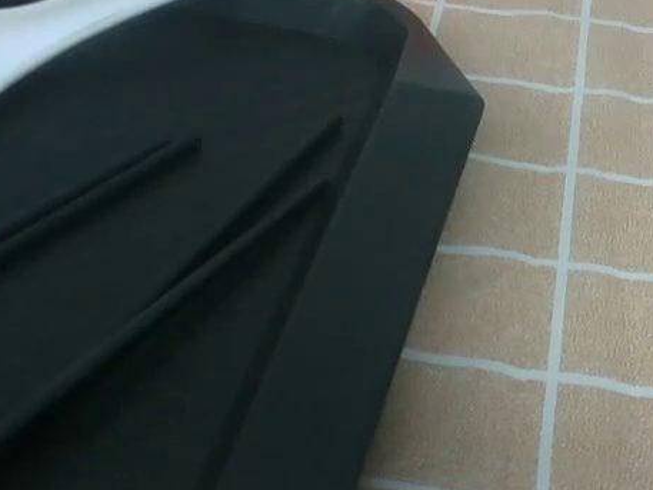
camera to the surface at (197, 437) longer than camera to the surface at (342, 5)?
Answer:
No.
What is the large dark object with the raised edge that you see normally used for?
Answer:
Holding or carrying things
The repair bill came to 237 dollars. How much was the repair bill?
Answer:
The repair bill was 237 dollars.
Report the depth value at the tray at (340, 286). (Unit: millimeters)
Answer:
Roughly 295 millimetres.
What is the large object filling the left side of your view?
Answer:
A dark tray with raised ridges
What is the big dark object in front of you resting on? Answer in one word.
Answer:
Cloth
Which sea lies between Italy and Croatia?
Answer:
The Adriatic Sea
